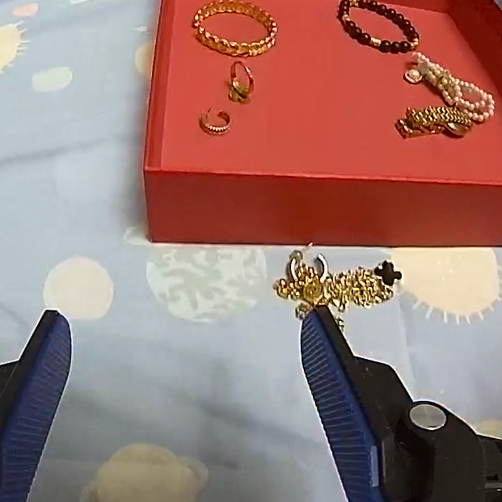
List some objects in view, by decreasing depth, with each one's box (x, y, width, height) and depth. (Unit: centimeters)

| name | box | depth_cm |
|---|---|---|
| gold earring | [228, 61, 27, 43] | 28.9 |
| gold chain necklace | [273, 250, 127, 68] | 21.0 |

